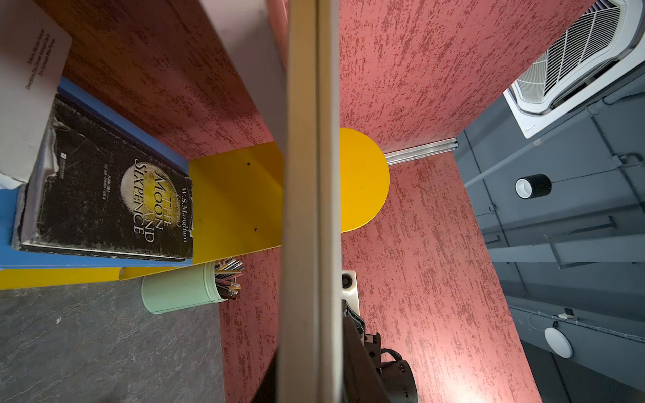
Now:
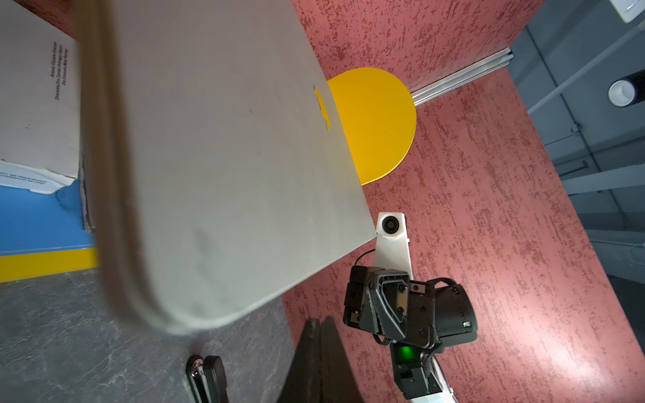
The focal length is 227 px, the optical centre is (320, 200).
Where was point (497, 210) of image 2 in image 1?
[440, 271]
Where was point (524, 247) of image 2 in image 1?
[460, 308]
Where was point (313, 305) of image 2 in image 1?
[256, 353]
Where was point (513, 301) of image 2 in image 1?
[450, 360]
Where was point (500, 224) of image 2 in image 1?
[442, 285]
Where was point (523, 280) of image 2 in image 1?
[458, 340]
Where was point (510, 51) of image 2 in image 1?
[456, 141]
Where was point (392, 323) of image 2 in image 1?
moved
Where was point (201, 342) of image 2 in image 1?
[114, 399]
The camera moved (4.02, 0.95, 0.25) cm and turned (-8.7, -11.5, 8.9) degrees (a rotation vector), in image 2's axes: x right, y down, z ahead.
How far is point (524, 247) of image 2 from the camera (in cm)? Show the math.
Same point in image 1: (460, 308)
Lens distortion: small
With the camera's turn undone = (460, 308) rotated by (8.7, 11.5, -8.9) degrees = (537, 254)
Shift in x = 537 - 524 = 13 px
Pixels from centre = 537 - 320 = 217 px
Depth = (focal length * move right - pixels from centre * move ahead) / shift = (227 * 4.02 - 217 * 0.25) / 13 = (912.54 - 54.25) / 13 = 858.29 / 13 = 66.0 cm
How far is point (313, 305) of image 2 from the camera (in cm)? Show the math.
Same point in image 1: (256, 353)
Lens distortion: small, but non-square pixels can throw off triangulation
Depth by eye: about 85.2 cm
